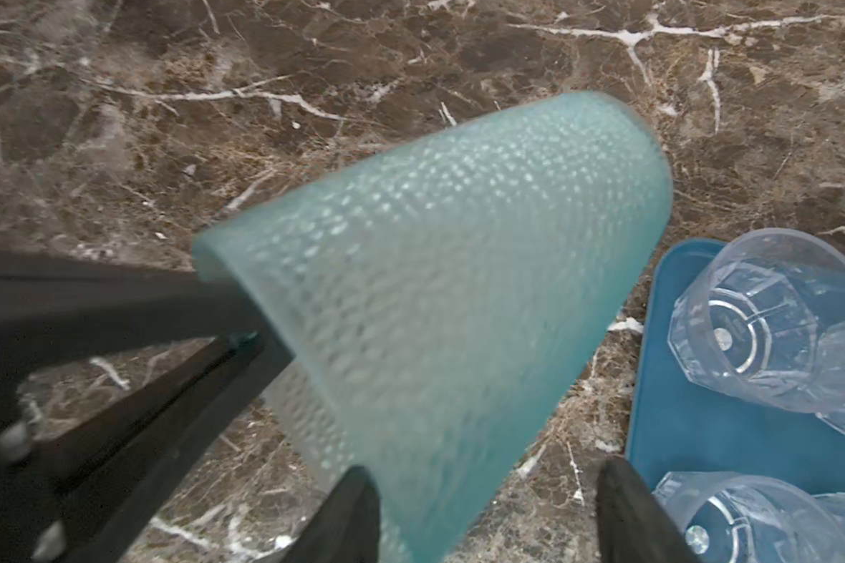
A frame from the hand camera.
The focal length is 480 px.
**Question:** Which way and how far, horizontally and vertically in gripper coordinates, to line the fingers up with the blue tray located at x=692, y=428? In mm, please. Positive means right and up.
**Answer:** 127, -159

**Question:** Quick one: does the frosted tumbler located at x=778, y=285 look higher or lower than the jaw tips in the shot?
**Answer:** higher

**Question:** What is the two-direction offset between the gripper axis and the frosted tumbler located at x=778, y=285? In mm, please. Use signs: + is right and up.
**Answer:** 170, -73

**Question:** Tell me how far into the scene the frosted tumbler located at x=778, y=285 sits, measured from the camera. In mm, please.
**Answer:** 284

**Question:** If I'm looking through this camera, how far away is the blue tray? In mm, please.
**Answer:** 303

